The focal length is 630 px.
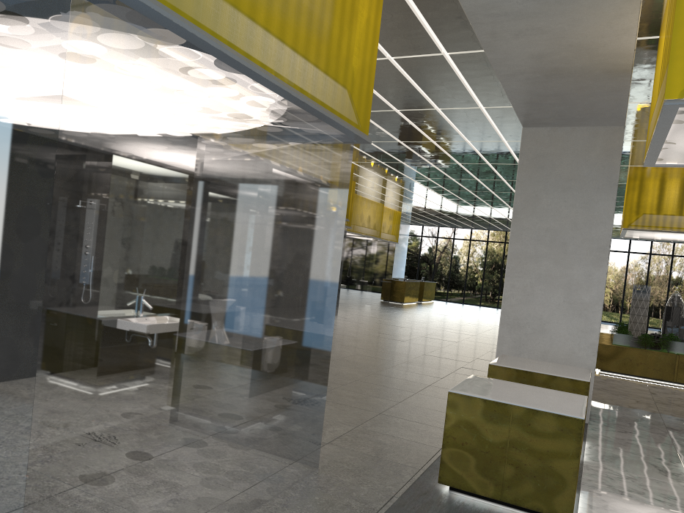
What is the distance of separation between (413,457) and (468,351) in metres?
13.1

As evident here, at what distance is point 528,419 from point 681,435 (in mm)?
7082

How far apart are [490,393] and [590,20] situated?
13.9 feet

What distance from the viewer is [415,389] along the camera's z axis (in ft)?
44.4

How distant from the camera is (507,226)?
4741cm

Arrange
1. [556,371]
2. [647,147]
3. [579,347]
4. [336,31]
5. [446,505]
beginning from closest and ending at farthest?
[336,31]
[446,505]
[647,147]
[556,371]
[579,347]

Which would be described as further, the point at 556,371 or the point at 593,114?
the point at 593,114

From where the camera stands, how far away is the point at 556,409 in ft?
24.0

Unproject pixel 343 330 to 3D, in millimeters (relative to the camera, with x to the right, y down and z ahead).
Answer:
(-20, 2602, 22601)

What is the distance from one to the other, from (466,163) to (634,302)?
6.69 m

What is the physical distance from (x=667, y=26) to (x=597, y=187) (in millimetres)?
5525

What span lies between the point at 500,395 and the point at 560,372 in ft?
9.97

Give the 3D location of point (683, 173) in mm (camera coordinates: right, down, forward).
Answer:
(8829, -2224, 19735)

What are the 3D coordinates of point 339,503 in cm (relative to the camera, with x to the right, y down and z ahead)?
(-5, 252, 656)

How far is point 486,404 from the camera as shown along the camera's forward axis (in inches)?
290

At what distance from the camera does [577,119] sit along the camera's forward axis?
1243 centimetres

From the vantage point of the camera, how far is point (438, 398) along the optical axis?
1297 centimetres

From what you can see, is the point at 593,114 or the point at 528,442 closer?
the point at 528,442

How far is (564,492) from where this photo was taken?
23.3ft

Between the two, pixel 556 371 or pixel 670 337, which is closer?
pixel 556 371

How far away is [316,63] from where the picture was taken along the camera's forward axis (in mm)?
6018

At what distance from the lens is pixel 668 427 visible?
1354 centimetres

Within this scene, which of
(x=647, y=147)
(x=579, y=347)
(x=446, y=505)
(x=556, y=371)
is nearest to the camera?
(x=446, y=505)
